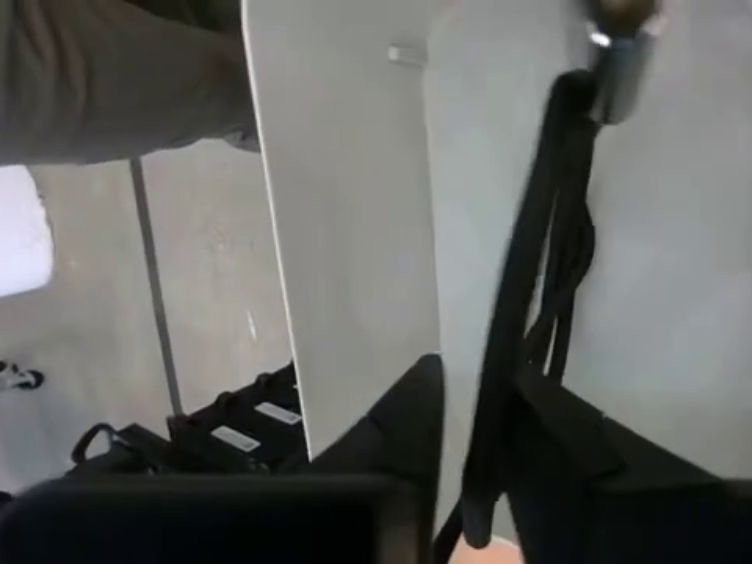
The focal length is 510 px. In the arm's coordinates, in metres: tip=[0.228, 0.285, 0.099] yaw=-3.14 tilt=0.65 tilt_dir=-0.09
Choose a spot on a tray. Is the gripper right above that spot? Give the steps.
Tray: at (336, 188)
Where the gripper would land: (601, 274)
Error right in the picture ≈ -0.069 m
Error up in the picture ≈ 0.031 m
Picture right, in the arm's axes = (cos(yaw), sin(yaw)) = (cos(-3.14), sin(-3.14)) = (-1.000, -0.002)
Picture up, in the arm's axes = (-sin(yaw), cos(yaw)) = (0.002, -1.000)
Move = error right × picture right + error up × picture up = -0.069 × (-1.000, -0.002) + 0.031 × (0.002, -1.000) = (0.069, -0.031) m
Goal = tip + move = (0.228, 0.285) + (0.069, -0.031) = (0.297, 0.254) m
Length of the move = √(0.069² + (-0.031)²) = 0.076 m
Lined up (within 0.02 m)? 0.076 ≥ 0.02, so no
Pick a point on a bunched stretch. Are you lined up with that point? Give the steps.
Bunched stretch: at (498, 431)
Where the gripper would land: (601, 274)
Error right in the picture ≈ 0.016 m, ignoring height (the point only appears left of the landing spot because of the viewpoint)
Error up in the picture ≈ -0.001 m
Picture right, in the arm's axes = (cos(yaw), sin(yaw)) = (cos(-3.14), sin(-3.14)) = (-1.000, -0.002)
Picture up, in the arm's axes = (-sin(yaw), cos(yaw)) = (0.002, -1.000)
Move = error right × picture right + error up × picture up = 0.016 × (-1.000, -0.002) + (-0.001) × (0.002, -1.000) = (-0.016, 0.001) m
Goal = tip + move = (0.228, 0.285) + (-0.016, 0.001) = (0.212, 0.286) m
Length of the move = √((-0.016)² + 0.001²) = 0.016 m
Lined up (within 0.02 m)? 0.016 < 0.02, so yes
